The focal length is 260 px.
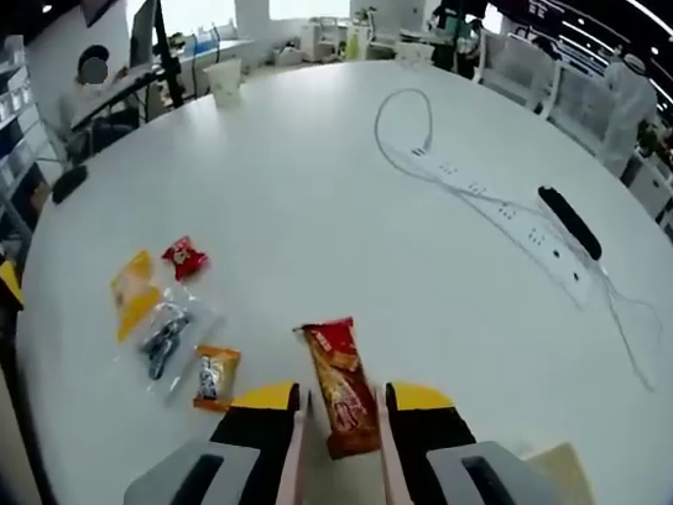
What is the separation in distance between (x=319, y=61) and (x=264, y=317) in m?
4.748

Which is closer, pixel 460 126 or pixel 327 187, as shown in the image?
pixel 327 187

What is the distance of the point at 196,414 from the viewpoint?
123 millimetres

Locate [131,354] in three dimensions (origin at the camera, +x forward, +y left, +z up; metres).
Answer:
(0.130, 0.142, -0.068)

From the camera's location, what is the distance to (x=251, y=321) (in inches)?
6.45

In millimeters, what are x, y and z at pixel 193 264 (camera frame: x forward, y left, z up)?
(179, 109, -8)

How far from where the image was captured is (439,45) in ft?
8.438

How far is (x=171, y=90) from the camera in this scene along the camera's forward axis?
0.587 meters

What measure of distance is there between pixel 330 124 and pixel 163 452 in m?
0.397

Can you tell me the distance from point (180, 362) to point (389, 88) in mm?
564

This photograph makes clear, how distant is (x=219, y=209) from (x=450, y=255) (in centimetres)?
21.0

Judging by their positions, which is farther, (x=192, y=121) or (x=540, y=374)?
(x=192, y=121)

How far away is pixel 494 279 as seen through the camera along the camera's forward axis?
0.603 feet

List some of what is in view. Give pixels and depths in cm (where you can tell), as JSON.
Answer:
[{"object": "red-brown snack bar", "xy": [339, 390], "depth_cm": 12.6}, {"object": "black remote", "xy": [569, 220]}, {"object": "yellow packet", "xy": [134, 290], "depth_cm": 14.9}, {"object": "red packet", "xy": [183, 256], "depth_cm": 17.9}, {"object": "paper cup", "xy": [225, 79], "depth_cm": 38.0}, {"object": "small orange packet", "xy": [214, 378], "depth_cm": 13.3}]

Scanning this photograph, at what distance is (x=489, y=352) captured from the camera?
0.485 ft

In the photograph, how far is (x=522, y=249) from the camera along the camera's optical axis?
204 mm

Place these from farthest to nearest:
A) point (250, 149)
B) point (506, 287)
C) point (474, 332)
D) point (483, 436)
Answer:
point (250, 149) > point (506, 287) > point (474, 332) > point (483, 436)

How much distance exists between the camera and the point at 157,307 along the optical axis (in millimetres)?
149
